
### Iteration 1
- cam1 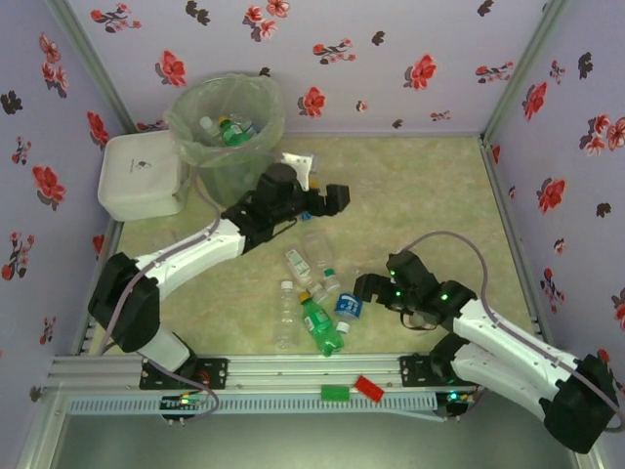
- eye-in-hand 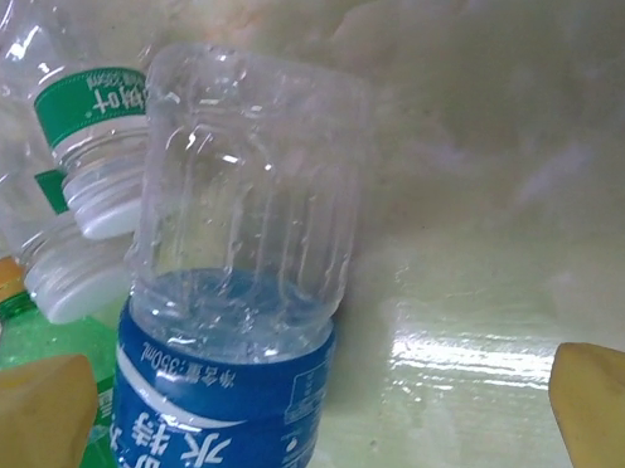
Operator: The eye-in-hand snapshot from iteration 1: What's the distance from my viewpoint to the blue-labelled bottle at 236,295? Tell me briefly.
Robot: 5.3 inches or so.

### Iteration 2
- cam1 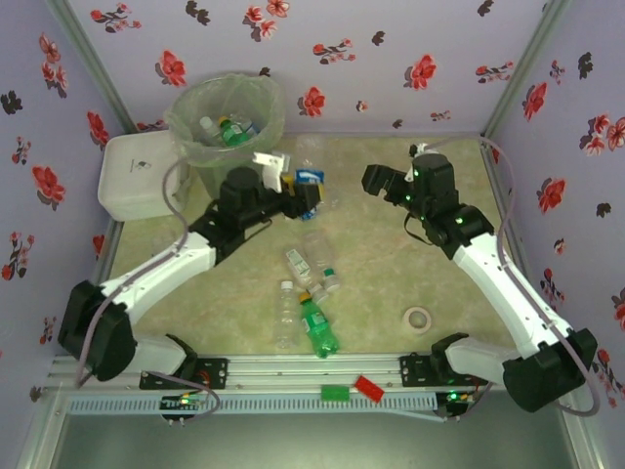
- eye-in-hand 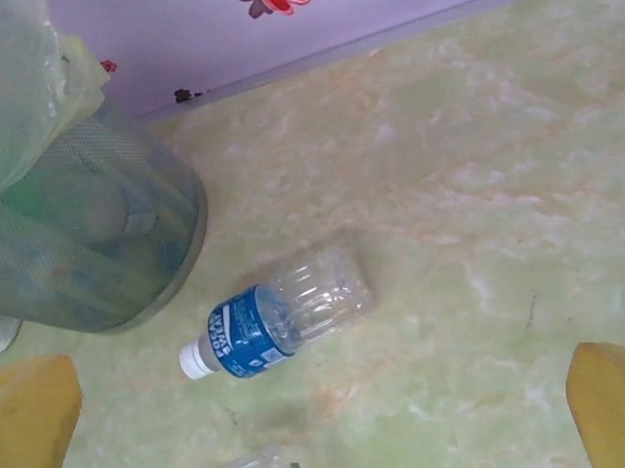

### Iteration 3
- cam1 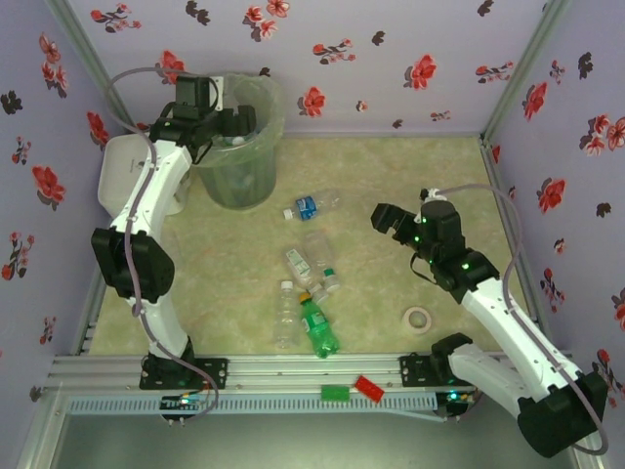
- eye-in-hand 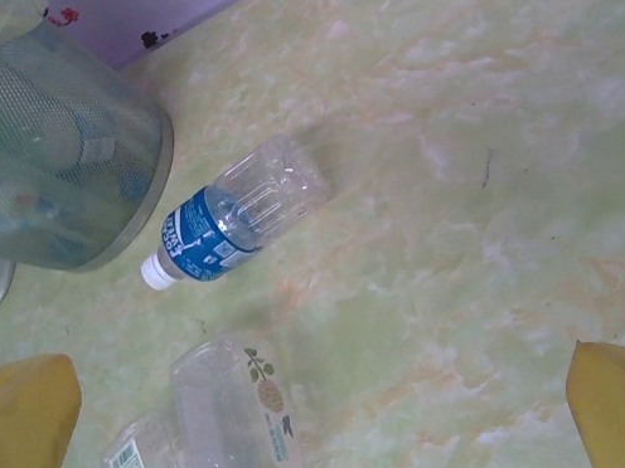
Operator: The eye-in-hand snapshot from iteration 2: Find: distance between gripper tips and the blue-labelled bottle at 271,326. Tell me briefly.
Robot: 11.1 inches away.
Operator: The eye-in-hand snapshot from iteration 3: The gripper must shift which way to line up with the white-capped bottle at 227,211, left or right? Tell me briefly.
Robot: Looks like left.
